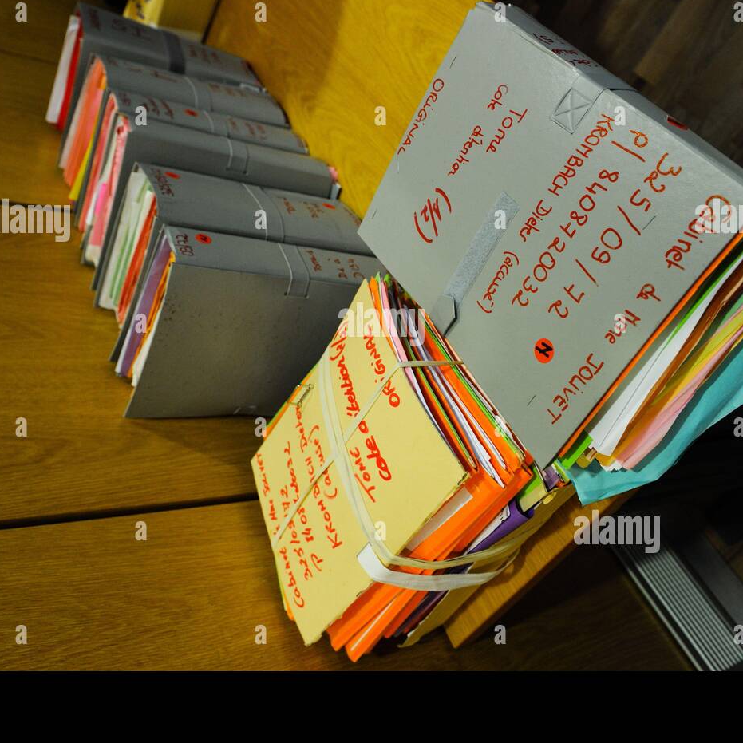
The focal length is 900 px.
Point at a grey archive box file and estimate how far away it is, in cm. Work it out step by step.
Pixel: (550, 220)
Endpoints: (491, 5), (593, 410)
Size in the image = sqrt((593 - 491)**2 + (410 - 5)**2) = 418 px
Physical size ~ 36.0 cm
Depth = focal length * physical size / size in the image = 900 * 36.0 / 418 = 77.5 cm
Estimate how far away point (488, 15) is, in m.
0.82
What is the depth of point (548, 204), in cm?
77.4
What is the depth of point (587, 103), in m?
0.75
